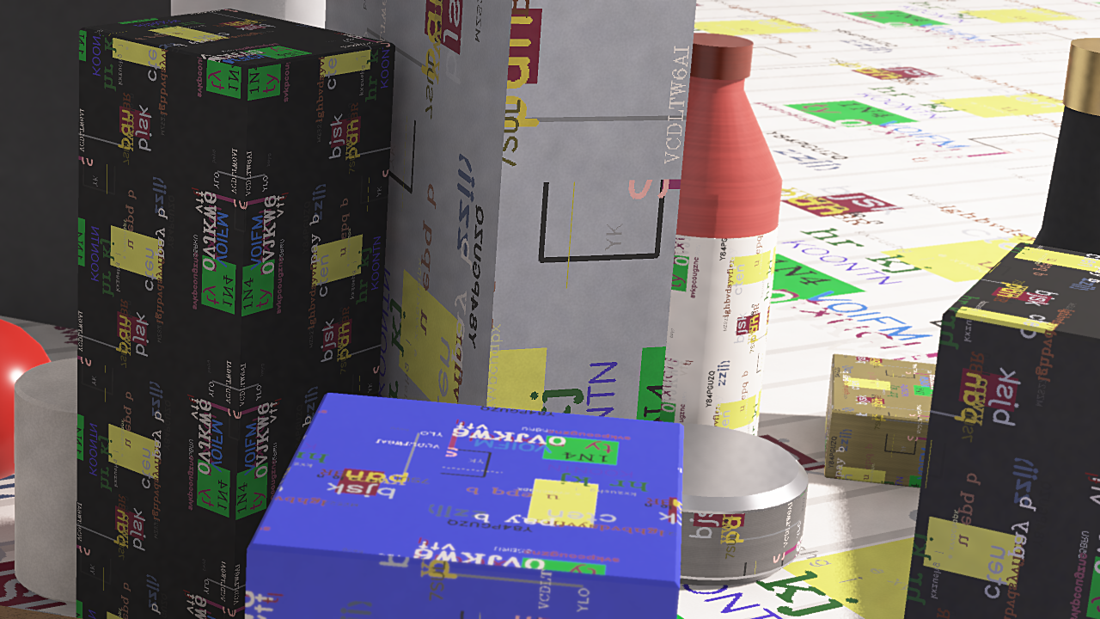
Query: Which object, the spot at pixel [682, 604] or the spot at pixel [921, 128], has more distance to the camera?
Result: the spot at pixel [921, 128]
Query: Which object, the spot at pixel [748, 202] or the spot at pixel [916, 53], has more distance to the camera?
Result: the spot at pixel [916, 53]
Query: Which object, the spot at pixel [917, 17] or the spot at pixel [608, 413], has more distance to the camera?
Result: the spot at pixel [917, 17]
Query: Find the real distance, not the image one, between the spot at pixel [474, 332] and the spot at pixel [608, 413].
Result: roughly 4.6cm
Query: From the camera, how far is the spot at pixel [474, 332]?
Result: roughly 63.3cm
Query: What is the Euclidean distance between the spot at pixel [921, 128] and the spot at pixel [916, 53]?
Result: roughly 32.0cm
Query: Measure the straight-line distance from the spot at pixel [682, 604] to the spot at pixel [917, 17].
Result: roughly 141.2cm
